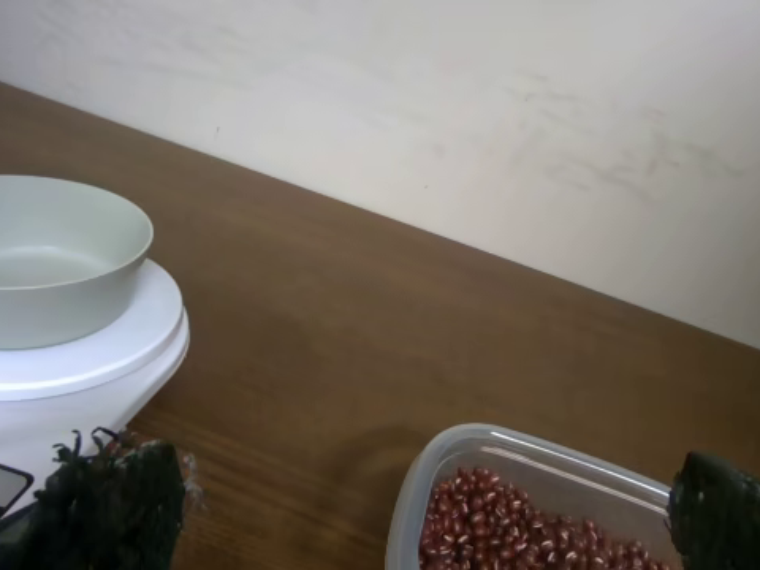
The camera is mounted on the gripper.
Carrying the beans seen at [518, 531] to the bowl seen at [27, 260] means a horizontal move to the left in the frame.
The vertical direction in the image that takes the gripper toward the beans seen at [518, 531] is down.
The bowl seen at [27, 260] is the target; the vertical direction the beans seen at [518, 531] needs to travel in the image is up.
